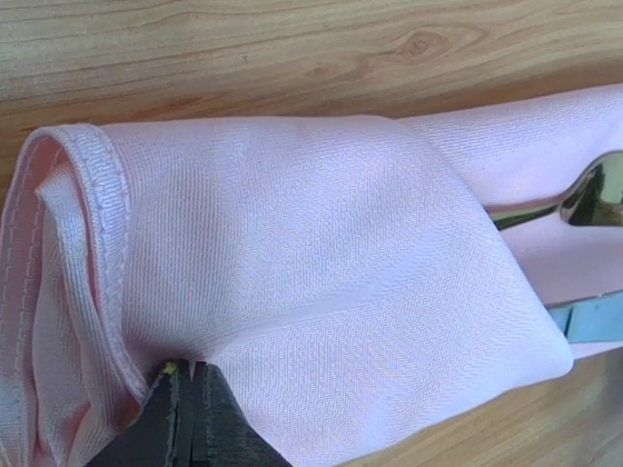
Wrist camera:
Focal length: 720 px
Operator: What distance is the point at <501, 5> from the camera at?
Robot: Along the camera's viewing axis, the point at <501, 5> is 18.6 cm out.
Operator: How far off is the point at <576, 155> from whoever took this picture?
Robot: The z-distance from the camera to the point at <576, 155> is 20.5 cm.
Operator: How much farther off is the point at <437, 329> than the point at <148, 135>?
Robot: The camera's distance to the point at <437, 329> is greater than its distance to the point at <148, 135> by 4.9 cm.
Operator: is the point at <22, 355> further away than 18 cm from cam
(Y/N)
Robot: N
Operator: Along the viewing direction, how far away is the point at <574, 200>?
Robot: The camera's distance to the point at <574, 200> comes out to 21.3 cm.
